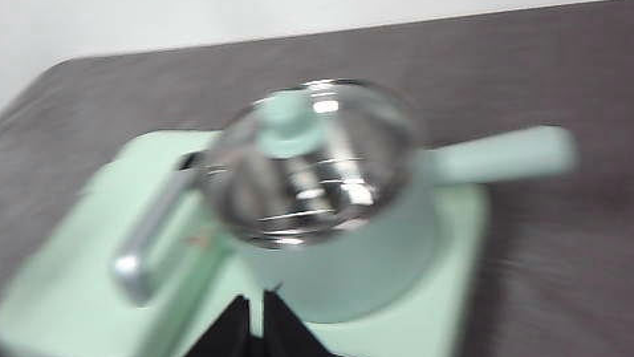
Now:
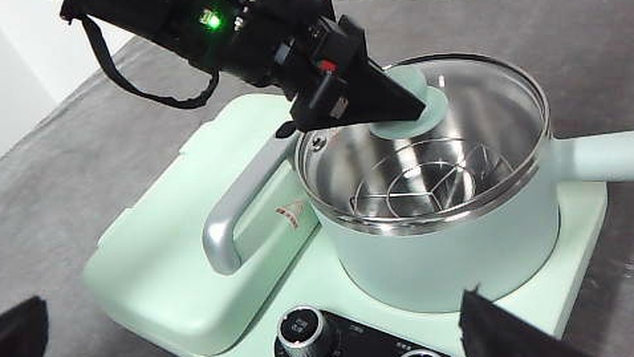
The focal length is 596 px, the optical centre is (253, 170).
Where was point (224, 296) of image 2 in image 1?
[139, 329]
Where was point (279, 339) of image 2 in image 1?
out of view
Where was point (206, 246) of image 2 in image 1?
[115, 282]
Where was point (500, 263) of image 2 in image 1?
[392, 267]
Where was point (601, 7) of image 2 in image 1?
[466, 35]
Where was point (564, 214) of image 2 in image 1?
[445, 218]
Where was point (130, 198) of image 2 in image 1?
[37, 245]
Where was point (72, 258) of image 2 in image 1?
out of view
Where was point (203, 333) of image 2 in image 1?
out of view
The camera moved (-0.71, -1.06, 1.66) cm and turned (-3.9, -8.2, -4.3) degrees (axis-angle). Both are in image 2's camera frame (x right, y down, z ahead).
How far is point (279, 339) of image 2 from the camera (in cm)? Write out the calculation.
Match in image 1: out of view, so can't triangulate
Depth ≈ 40.4 cm
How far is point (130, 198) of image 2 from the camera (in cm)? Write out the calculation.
Match in image 1: (37, 245)
Lens distortion: small
Corrected for the turn = (37, 245) rotated by (3.9, 8.2, 4.3) degrees = (127, 189)
Shift in y = 189 - 198 = -9 px, too small to triangulate
Depth ≈ 73.5 cm
